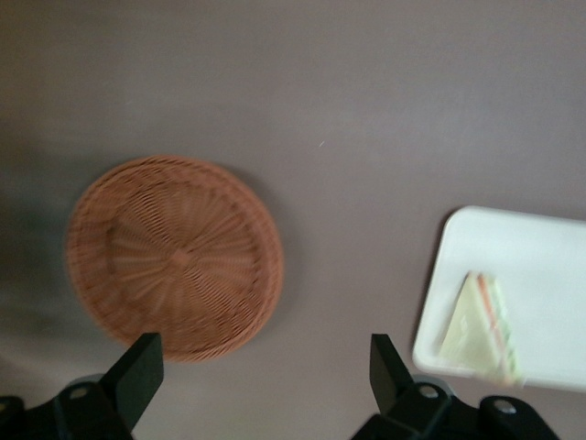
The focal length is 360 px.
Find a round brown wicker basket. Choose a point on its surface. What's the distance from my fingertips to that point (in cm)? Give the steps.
Where the fingertips would meet: pixel (269, 338), depth ≈ 16.3 cm
Round brown wicker basket: pixel (174, 256), depth ≈ 51.6 cm
Ahead = object depth - fingertip depth = 51.6 - 16.3 = 35.3 cm
Right of the fingertips ≈ -16.4 cm
Down from the fingertips ≈ -0.7 cm
Straight-line distance = √(ahead² + right² + down²) = √(35.3² + (-16.4)² + (-0.7)²) = 38.9 cm
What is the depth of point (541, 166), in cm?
49.7
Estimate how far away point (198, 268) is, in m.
0.520
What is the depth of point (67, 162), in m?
0.498
